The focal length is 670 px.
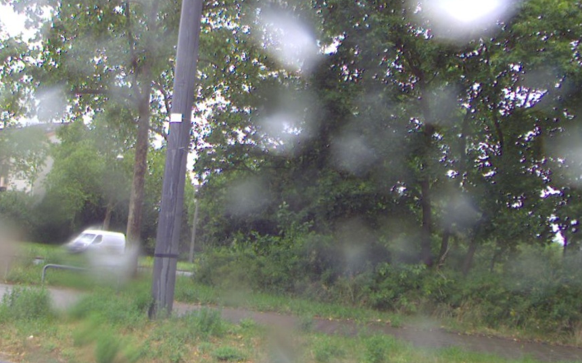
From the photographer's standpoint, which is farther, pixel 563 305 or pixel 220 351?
pixel 563 305

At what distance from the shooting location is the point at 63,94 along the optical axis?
1715 cm

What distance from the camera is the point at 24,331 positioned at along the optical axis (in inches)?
313

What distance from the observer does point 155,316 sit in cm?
966

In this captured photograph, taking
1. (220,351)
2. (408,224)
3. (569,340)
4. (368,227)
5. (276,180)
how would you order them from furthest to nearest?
(276,180)
(368,227)
(408,224)
(569,340)
(220,351)

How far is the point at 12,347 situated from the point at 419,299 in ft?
33.4

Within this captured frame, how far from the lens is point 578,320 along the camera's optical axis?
45.8 ft

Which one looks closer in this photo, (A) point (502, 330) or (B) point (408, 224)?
(A) point (502, 330)

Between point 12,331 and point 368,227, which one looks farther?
point 368,227

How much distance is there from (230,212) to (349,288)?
14.2 meters

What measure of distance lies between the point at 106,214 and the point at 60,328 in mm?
69370

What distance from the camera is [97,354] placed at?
689cm

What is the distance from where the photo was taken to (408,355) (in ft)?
27.6

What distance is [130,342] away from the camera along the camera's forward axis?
7.74 metres

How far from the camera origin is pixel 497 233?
17.8 metres

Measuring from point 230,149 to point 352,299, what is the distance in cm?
1651

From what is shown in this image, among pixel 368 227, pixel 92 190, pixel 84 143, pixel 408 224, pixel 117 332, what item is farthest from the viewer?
pixel 92 190

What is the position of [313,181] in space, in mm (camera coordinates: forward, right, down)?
(20553, 615, 20)

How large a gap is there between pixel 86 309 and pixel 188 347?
7.10 feet

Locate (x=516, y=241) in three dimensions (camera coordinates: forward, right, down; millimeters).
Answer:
(17339, 5448, 1477)

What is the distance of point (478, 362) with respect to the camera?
30.0 ft

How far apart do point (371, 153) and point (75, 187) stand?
45.1 metres

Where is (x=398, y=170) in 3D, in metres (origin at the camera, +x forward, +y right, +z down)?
(20.06, 3.00, -0.27)
